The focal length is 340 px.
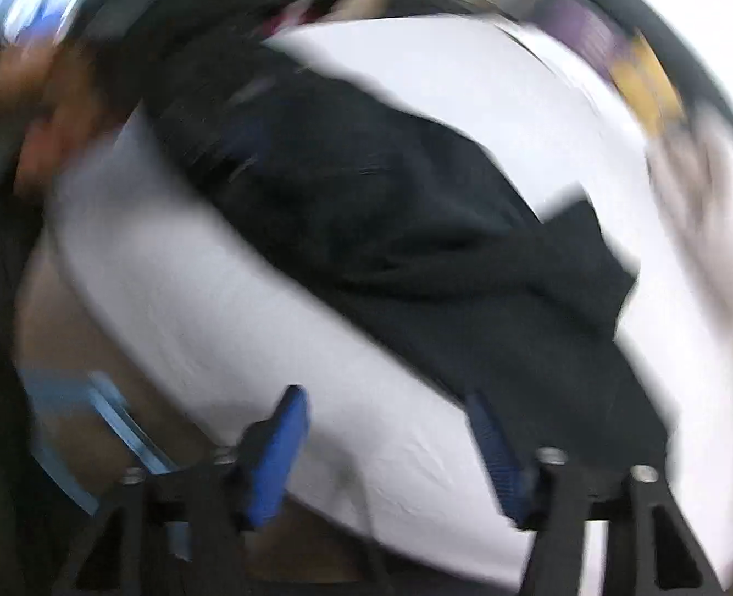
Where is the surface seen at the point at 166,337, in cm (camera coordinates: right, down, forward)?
(-11.6, 2.3, 17.2)

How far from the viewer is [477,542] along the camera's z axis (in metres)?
0.176

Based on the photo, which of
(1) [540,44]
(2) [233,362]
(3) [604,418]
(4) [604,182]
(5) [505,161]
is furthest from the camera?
(1) [540,44]

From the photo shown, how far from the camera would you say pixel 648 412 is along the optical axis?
28.6cm

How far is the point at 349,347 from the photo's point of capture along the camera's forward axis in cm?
20.7

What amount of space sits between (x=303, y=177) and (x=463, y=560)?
0.281 metres

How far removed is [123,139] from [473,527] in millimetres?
403

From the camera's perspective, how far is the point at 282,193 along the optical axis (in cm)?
22.1

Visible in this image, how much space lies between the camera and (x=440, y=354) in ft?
0.746

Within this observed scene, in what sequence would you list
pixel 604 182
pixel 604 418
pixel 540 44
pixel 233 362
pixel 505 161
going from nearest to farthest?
pixel 233 362, pixel 604 418, pixel 505 161, pixel 604 182, pixel 540 44

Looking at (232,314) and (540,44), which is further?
(540,44)

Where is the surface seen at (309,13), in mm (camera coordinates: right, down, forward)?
(-279, -1265, 1107)

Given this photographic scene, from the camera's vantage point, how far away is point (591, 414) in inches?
9.86

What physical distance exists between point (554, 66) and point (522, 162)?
1.076 meters

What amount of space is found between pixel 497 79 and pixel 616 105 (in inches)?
39.11

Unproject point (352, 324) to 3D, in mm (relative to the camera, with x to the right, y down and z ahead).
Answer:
(-9, 17, 215)

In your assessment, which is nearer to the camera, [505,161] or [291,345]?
[291,345]

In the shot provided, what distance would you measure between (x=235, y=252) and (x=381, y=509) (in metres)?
0.182

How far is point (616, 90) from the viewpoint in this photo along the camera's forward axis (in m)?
1.060

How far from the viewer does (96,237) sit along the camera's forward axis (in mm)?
176

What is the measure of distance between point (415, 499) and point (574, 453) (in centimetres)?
15.4

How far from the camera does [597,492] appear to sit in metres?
0.062

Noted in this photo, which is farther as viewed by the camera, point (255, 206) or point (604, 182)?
point (604, 182)
